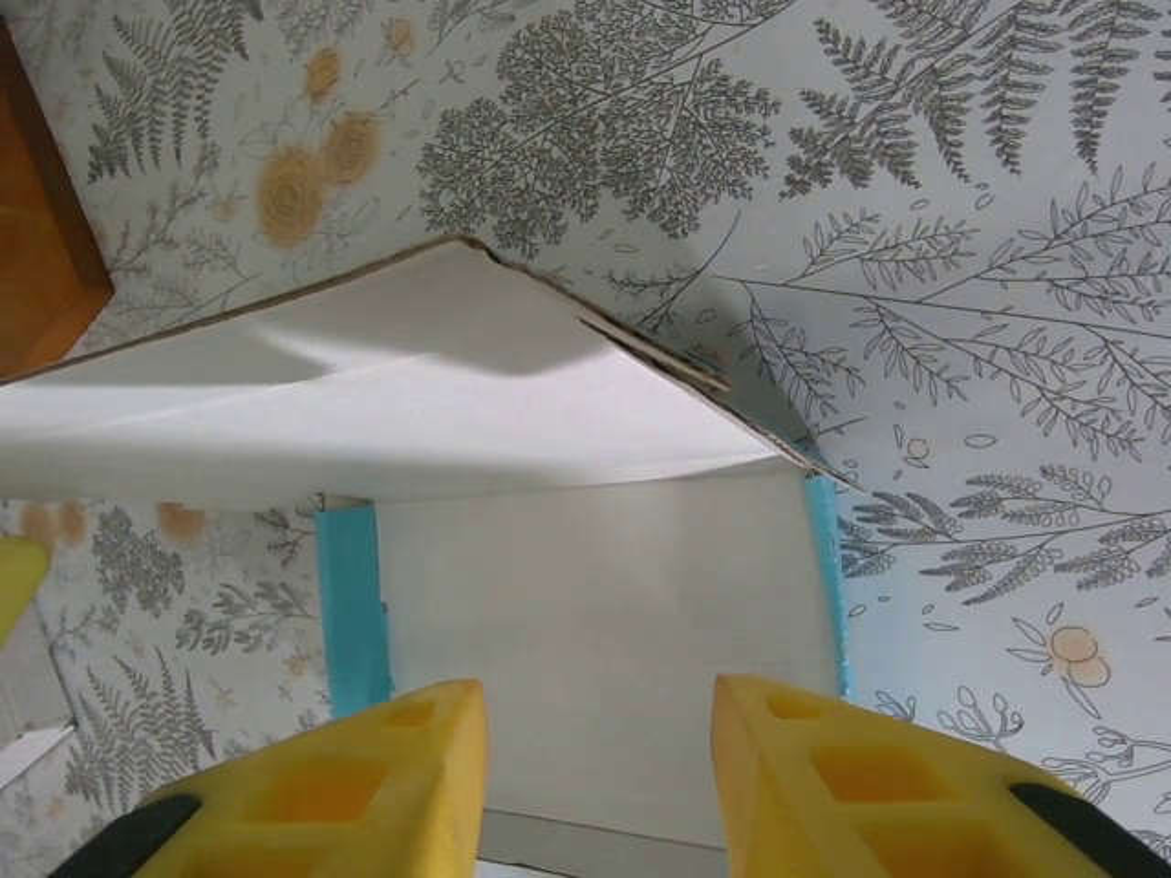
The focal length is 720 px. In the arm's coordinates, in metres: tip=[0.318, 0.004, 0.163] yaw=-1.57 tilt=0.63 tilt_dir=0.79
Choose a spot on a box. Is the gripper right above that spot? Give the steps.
Box: at (599, 547)
Spot straight below the gripper: (812, 543)
Error right in the image ≈ -0.076 m
Error up in the image ≈ -0.007 m
Image right, in the arm's axes = (cos(yaw), sin(yaw)) = (cos(-1.57), sin(-1.57)) = (0.001, -1.000)
Image up, in the arm's axes = (-sin(yaw), cos(yaw)) = (1.000, 0.001)
Move = error right * image right + error up * image up = -0.076 * (0.001, -1.000) + (-0.007) * (1.000, 0.001) = (-0.007, 0.076) m
New position = tip + move = (0.318, 0.004) + (-0.007, 0.076) = (0.311, 0.080) m
Length of the move = sqrt((-0.007)^2 + 0.076^2) = 0.076 m
Lined up (within 0.02 m)? 0.076 >= 0.02, so no
